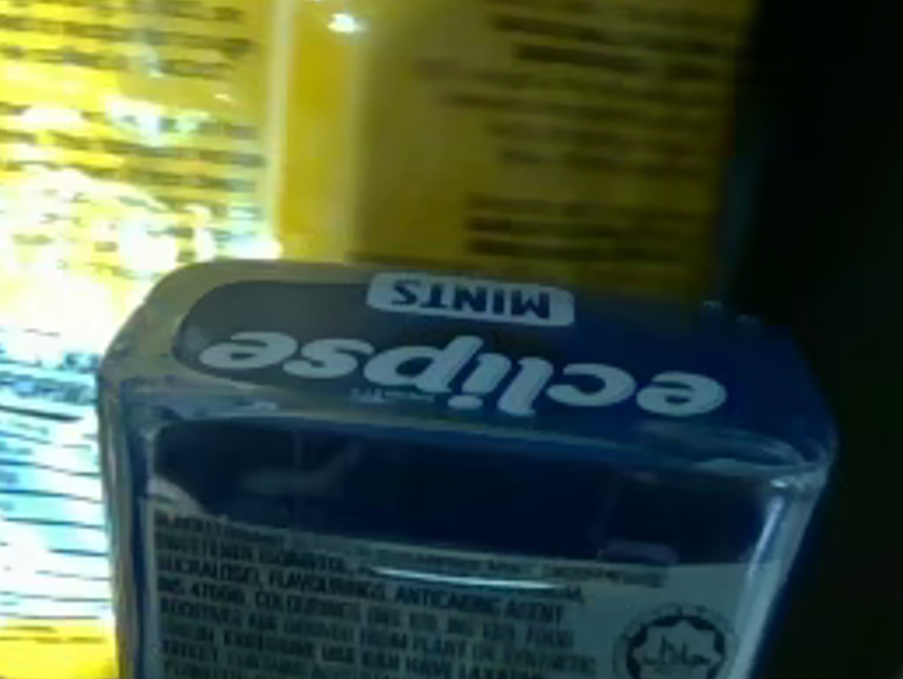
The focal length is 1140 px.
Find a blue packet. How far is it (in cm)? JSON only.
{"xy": [463, 481], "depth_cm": 5.8}
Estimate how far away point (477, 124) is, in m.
0.09
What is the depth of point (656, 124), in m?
0.09
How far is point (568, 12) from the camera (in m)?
0.09
